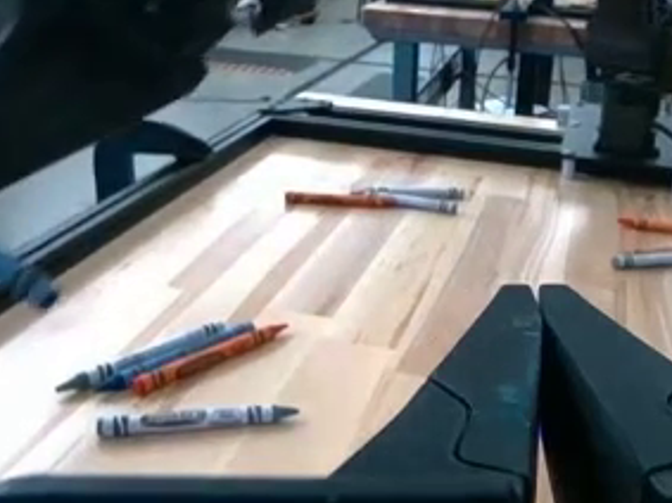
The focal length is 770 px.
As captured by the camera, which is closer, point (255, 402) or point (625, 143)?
point (255, 402)

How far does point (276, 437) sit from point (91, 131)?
19.6 centimetres

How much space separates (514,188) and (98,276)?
0.36 metres

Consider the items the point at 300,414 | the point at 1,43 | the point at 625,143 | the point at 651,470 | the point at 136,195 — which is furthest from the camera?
the point at 625,143

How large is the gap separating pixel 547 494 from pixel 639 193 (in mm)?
420

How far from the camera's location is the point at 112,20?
232mm

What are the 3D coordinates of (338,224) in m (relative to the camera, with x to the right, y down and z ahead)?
(0.004, -0.022, 0.619)

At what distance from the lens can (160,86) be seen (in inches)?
9.58

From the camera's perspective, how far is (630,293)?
508 millimetres

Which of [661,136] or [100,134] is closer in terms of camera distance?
[100,134]

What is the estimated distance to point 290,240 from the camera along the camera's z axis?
0.59 m

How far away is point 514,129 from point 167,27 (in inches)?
24.39

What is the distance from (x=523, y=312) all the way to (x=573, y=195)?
0.62 metres

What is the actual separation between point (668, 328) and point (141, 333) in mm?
320

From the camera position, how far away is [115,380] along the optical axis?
42.4cm

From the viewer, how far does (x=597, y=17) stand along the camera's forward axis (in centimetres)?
63.3

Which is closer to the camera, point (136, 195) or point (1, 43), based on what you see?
point (1, 43)

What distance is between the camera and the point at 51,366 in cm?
44.6

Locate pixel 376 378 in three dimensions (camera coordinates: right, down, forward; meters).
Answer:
(0.024, 0.069, 0.428)

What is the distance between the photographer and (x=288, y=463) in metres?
0.37

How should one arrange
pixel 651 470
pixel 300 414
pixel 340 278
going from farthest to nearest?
pixel 340 278 > pixel 300 414 > pixel 651 470

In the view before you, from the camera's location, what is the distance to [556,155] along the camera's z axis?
738 millimetres

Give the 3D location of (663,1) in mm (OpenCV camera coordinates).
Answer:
(283, -217, 617)
